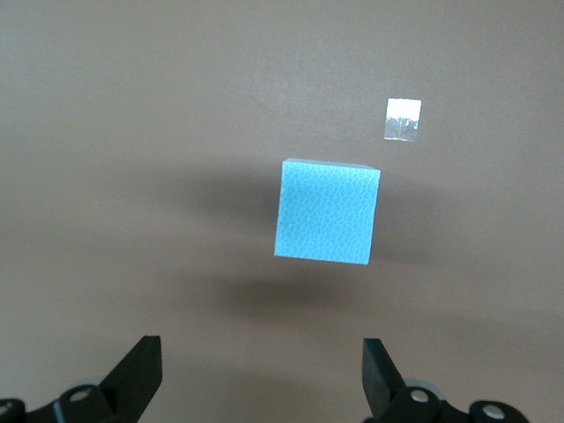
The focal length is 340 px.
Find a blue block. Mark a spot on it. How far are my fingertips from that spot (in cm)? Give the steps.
Where the fingertips would meet: pixel (263, 344), depth ≈ 16.4 cm
Blue block: pixel (328, 198), depth ≈ 20.9 cm
Forward = object depth - fingertip depth = 20.9 - 16.4 = 4.5 cm
Right of the fingertips ≈ 3.7 cm
Down from the fingertips ≈ -7.2 cm
Straight-line distance = √(forward² + right² + down²) = √(4.5² + 3.7² + (-7.2)²) = 9.3 cm
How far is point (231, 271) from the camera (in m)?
0.291
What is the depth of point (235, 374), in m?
0.311
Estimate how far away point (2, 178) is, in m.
0.287
